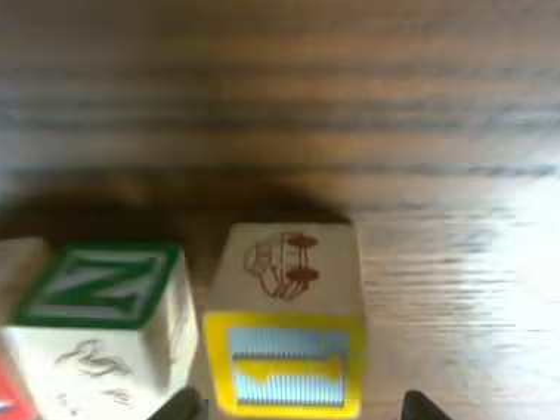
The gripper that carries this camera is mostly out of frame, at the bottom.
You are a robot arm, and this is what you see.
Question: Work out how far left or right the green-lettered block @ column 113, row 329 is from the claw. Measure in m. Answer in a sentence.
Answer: My estimate is 0.035 m left.

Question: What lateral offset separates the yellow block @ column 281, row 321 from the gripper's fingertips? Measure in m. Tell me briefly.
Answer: About 0.003 m left.

